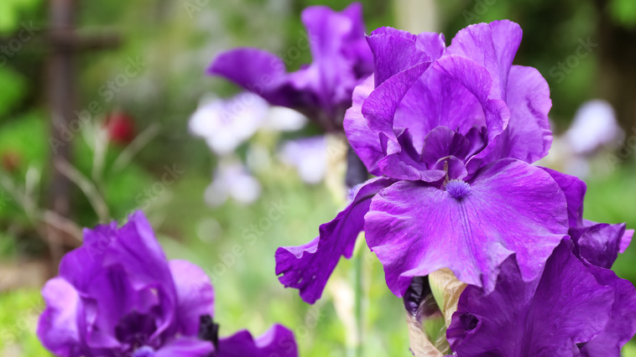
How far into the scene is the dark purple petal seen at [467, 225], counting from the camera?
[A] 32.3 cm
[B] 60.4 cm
A
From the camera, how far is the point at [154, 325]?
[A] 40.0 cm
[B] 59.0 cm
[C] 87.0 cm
A
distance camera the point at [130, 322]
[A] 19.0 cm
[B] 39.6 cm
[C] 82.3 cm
B
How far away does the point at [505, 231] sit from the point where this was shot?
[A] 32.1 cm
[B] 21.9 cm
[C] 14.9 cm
A
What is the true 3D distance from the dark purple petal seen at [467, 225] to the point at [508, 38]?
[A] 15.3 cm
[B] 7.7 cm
B
